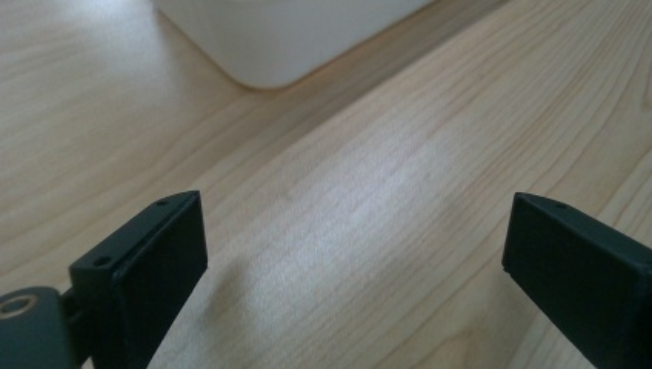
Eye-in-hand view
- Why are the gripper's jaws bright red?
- They are not red; they are black.
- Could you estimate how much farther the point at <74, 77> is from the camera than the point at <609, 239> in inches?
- Approximately 3.8 in.
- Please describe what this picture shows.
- The picture shows a light wood-grain surface with part of a white, round-cornered object at the top and the dark jaws of a gripper at the left and right edges.
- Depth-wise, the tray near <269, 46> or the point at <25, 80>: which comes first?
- The tray near <269, 46>.
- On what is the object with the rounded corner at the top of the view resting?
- It is resting on a surface with a wood-grain pattern.
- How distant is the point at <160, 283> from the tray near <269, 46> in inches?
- Approximately 3.6 in.
